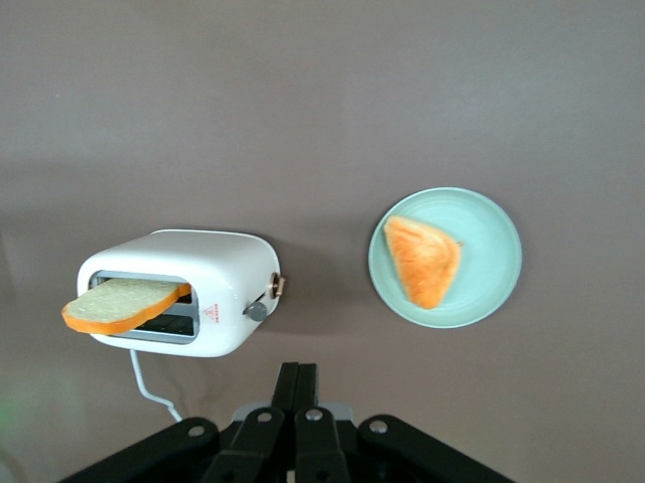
Question: Is the x-value of the orange pastry larger than that of the cream-white toaster in the image?
Answer: Yes

Question: Which side of the cream-white toaster, left or right in the image, would need padding to protect it from a sideways knock against the orange pastry?
Answer: Right

